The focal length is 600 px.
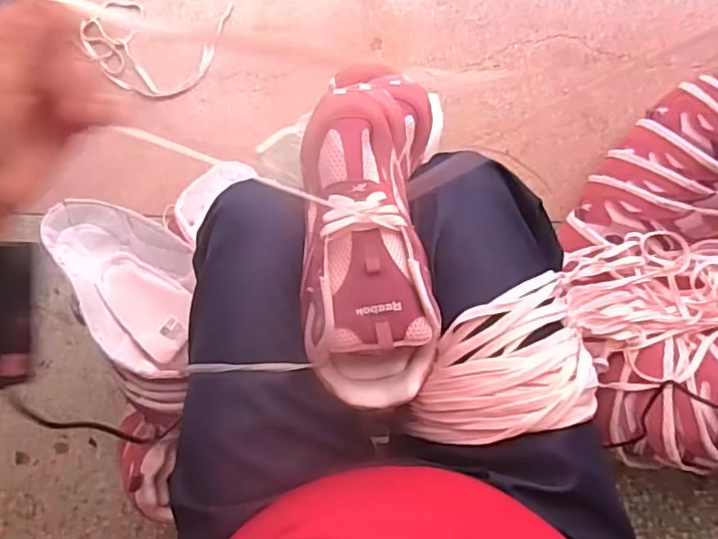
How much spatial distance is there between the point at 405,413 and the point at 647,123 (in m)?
0.597

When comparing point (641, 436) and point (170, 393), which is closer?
point (170, 393)

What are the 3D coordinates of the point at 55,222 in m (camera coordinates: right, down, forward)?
(-0.338, -0.053, 0.639)

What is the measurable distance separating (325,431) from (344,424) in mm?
16

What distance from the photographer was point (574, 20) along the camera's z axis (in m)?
0.994

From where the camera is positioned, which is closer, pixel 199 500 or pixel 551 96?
pixel 199 500

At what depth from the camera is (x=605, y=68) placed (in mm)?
979

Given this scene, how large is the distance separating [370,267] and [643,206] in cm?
51.9

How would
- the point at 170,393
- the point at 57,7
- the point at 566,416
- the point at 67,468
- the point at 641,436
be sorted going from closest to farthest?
the point at 57,7 < the point at 566,416 < the point at 170,393 < the point at 641,436 < the point at 67,468

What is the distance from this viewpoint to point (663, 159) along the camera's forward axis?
2.715 feet

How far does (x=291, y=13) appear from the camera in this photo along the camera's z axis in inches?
39.25

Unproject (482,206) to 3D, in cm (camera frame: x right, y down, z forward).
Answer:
(10.3, -5.5, 51.0)

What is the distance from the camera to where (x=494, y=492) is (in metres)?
0.441

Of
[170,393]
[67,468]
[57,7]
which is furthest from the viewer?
[67,468]

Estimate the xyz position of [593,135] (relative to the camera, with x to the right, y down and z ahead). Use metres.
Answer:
(0.368, -0.216, 0.961)

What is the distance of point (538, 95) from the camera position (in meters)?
0.973

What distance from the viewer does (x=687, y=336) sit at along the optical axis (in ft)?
2.614

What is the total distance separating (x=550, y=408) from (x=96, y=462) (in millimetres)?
764

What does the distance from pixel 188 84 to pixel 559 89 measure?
2.013 feet

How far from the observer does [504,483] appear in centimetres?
46.3

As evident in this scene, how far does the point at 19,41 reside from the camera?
0.286m

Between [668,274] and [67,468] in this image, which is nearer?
[668,274]

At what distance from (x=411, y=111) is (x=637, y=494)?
2.274ft
